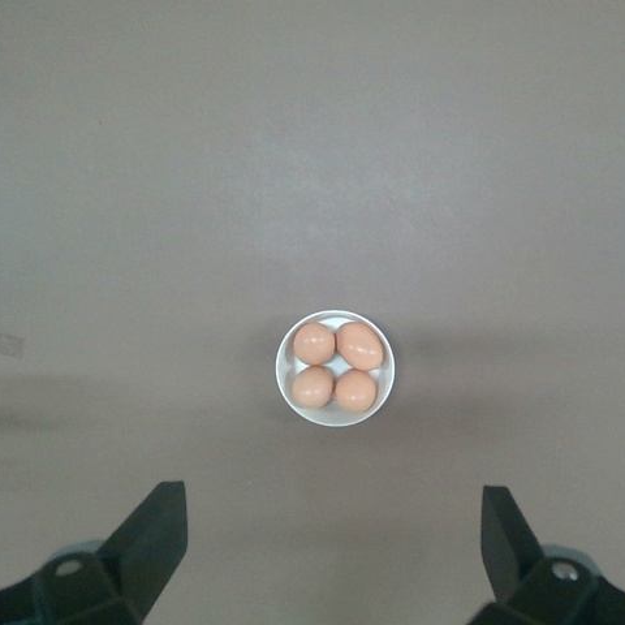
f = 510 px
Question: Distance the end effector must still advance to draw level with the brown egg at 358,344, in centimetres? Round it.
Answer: 34

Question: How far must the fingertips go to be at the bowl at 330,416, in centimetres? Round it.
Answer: 36

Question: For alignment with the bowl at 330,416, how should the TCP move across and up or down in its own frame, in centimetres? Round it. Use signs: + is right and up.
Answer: -3, -8

